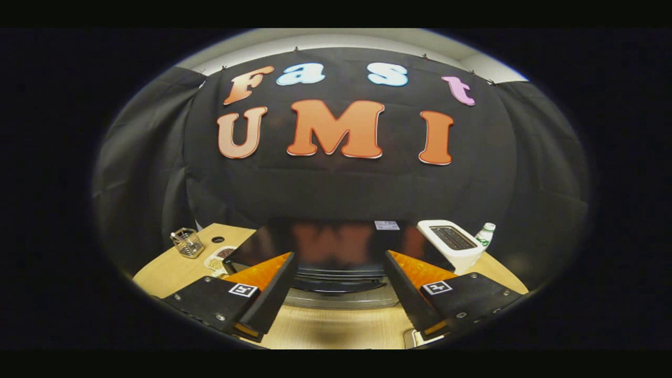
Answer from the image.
How far does the camera sit from the white slot toaster near x=452, y=243?
Answer: 329 mm.
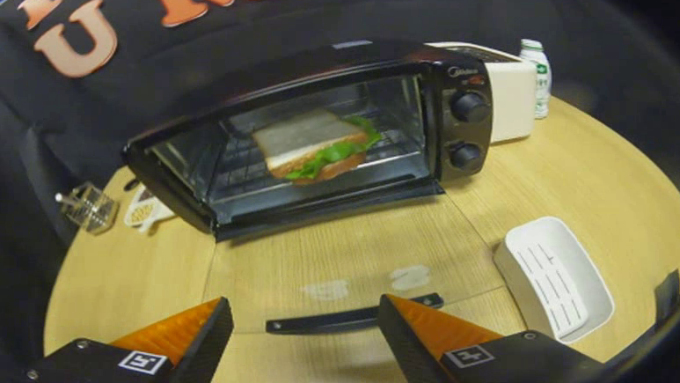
How far does the camera sit from pixel x=72, y=162?
Answer: 756 mm.
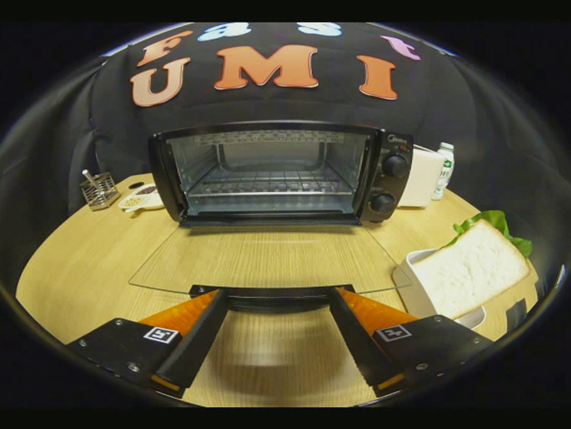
How far does the camera sit from the white box near x=419, y=177?
Answer: 354 mm.
